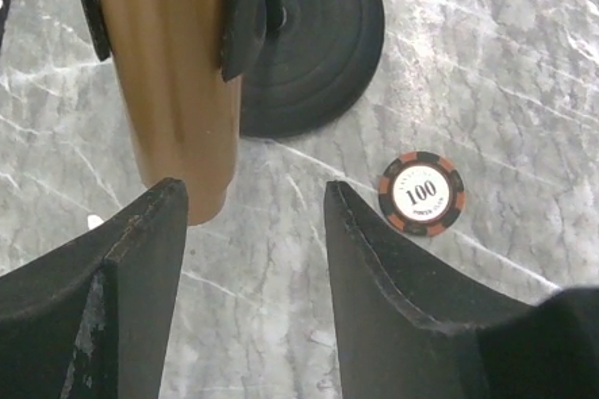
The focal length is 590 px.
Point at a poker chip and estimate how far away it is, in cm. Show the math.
Location: (419, 185)
Edge pixels: (379, 194), (464, 194)
Apparent size = 464 - 379 = 85 px
Actual size ~ 4.0 cm
Distance from the camera = focal length * actual size / apparent size = 590 * 4.0 / 85 = 27.8 cm
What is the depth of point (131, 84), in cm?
15.9
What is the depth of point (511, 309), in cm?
7.0
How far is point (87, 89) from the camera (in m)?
0.315
